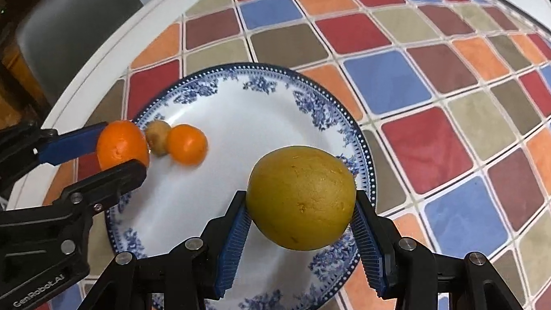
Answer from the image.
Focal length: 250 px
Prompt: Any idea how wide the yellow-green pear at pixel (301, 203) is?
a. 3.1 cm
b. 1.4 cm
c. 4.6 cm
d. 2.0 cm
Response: c

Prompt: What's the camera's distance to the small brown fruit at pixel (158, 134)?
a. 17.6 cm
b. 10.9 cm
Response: a

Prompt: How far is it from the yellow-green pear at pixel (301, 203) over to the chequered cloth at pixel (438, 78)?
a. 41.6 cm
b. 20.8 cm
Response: b

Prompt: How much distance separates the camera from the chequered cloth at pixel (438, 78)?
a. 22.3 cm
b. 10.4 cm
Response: a

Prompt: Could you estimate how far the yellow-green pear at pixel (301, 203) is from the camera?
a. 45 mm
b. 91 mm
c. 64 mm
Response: b

